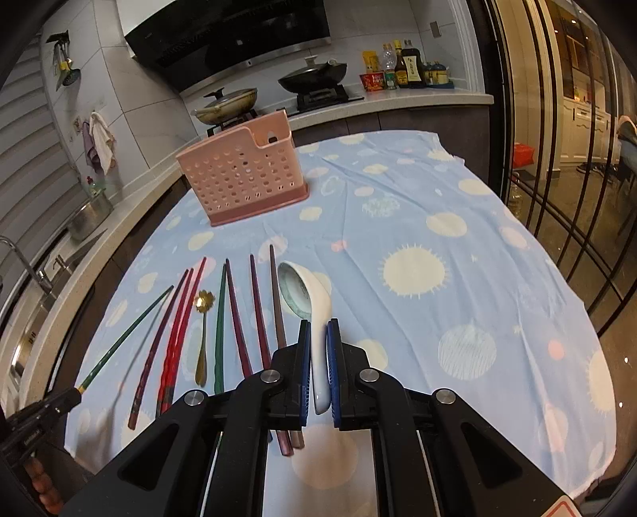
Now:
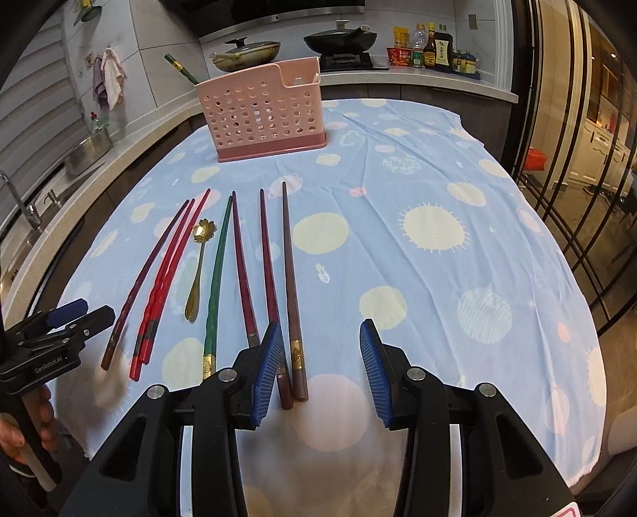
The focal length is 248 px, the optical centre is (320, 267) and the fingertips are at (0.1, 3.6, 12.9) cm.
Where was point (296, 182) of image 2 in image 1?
[281, 243]
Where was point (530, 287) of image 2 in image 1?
[516, 312]
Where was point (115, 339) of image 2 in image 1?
[138, 403]
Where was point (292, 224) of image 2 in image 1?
[280, 288]
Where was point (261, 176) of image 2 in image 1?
[250, 240]
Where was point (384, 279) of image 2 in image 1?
[365, 333]
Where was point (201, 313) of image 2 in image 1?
[209, 379]
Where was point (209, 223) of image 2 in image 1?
[208, 294]
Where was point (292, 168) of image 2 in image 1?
[277, 227]
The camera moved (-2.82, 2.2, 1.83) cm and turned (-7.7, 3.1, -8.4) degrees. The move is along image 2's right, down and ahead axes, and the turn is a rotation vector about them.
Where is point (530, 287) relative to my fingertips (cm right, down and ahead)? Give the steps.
Same point in image 1: (516, 312)
Lens distortion: too large to triangulate
Estimated depth ≈ 15.6 cm
Right of the camera ≈ 18.3 cm
Down from the camera ≈ 1.7 cm
Offset = (right, down, depth) − fingertips = (18.3, 1.7, 15.6) − (0.1, 3.6, 12.9) = (18.2, -1.9, 2.7) cm
Between the fingers? no
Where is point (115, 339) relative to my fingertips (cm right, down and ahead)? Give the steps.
Same point in image 1: (138, 403)
Lens distortion: too large to triangulate
Estimated depth ≈ 16.7 cm
Right of the camera ≈ -19.5 cm
Down from the camera ≈ 6.8 cm
Offset = (right, down, depth) − fingertips = (-19.5, 6.8, 16.7) − (0.1, 3.6, 12.9) = (-19.6, 3.2, 3.8) cm
Between the fingers? no
